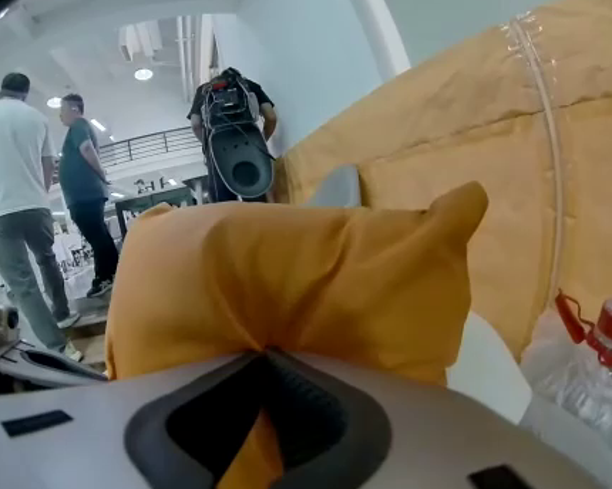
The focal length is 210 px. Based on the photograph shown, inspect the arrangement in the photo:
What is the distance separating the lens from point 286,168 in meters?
1.348

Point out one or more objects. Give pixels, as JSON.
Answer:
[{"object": "cushion", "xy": [289, 276]}, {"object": "clear water bottle", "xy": [601, 368]}]

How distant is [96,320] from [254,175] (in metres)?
1.430

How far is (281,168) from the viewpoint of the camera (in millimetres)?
1434

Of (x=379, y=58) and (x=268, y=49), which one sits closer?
(x=379, y=58)

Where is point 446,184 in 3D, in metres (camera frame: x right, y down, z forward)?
(0.380, -0.157, 0.534)

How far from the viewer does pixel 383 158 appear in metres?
0.693

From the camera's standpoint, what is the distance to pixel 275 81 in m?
1.237

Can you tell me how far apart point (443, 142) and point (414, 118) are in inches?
4.45

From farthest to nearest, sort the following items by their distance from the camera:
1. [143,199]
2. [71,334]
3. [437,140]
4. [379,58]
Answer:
[143,199] → [71,334] → [379,58] → [437,140]

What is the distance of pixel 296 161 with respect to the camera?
121.1cm

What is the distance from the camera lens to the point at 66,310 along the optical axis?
87.3 centimetres

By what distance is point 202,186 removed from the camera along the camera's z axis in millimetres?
1597

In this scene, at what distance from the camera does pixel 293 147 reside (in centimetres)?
121.1

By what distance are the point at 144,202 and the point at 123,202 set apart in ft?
0.713

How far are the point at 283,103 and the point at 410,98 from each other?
94.8 cm

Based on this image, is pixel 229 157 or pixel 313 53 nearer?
pixel 313 53

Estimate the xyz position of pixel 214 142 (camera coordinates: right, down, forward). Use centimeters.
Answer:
(-52.3, -60.9, 111.0)
